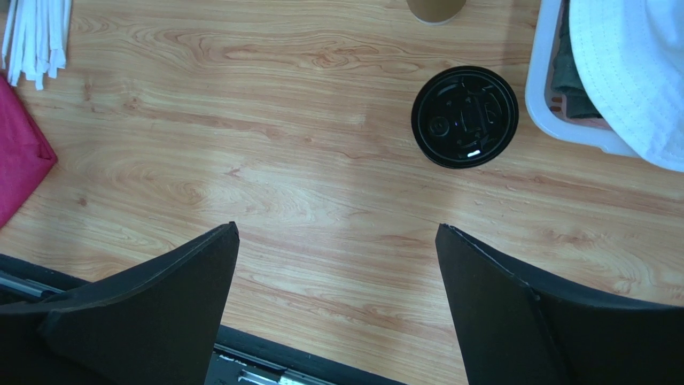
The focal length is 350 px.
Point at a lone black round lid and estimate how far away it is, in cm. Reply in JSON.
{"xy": [465, 116], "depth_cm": 32.2}
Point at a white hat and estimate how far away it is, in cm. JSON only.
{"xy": [634, 72], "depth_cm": 24.9}
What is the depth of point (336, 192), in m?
0.421
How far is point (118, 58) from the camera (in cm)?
50.8
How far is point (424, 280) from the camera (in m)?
0.394
